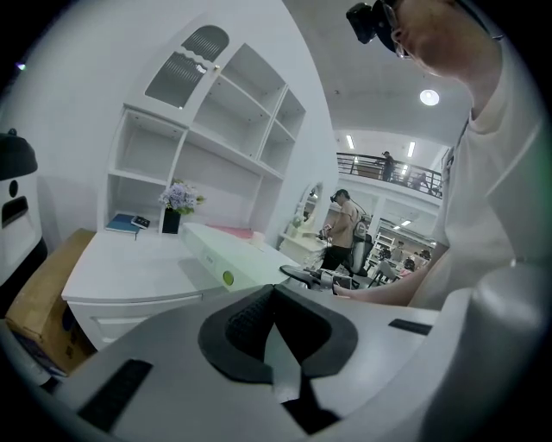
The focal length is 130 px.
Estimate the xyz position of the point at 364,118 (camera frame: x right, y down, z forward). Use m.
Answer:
(3.220, -3.618, 3.287)

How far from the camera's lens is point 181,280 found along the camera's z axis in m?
0.329

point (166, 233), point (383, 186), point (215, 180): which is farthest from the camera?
point (383, 186)

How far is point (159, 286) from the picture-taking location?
268 mm

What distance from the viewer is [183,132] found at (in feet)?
1.391

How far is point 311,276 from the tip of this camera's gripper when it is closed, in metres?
0.222

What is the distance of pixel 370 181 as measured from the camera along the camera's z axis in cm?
345.3

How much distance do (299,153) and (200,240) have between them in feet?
4.517

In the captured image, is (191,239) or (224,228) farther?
(224,228)

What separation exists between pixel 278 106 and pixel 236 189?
657 mm

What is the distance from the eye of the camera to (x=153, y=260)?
1.133 ft

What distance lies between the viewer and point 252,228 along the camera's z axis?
112.5cm

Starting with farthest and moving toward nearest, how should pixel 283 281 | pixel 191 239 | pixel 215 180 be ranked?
pixel 215 180
pixel 191 239
pixel 283 281

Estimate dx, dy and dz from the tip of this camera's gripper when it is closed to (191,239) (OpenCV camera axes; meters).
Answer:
(-0.238, -0.003, 0.221)

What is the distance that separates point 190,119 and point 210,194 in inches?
19.69

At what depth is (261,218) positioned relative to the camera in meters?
1.061

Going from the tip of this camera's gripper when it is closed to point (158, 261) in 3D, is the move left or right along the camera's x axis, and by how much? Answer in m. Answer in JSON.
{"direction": "left", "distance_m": 0.403}

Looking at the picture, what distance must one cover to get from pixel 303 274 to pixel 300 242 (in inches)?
46.41

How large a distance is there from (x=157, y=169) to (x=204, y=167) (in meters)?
0.288

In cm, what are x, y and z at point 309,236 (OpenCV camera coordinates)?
(53.2, 21.2, 184.6)

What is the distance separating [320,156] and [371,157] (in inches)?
143.56

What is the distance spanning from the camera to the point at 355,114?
3372mm

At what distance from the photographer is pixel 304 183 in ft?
5.149

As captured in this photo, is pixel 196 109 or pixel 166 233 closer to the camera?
pixel 196 109

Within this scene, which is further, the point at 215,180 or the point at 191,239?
the point at 215,180

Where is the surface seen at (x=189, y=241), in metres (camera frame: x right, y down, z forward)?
(-0.239, 0.057, 0.334)

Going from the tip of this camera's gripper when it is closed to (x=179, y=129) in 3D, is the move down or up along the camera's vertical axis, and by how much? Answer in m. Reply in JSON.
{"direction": "up", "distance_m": 0.438}
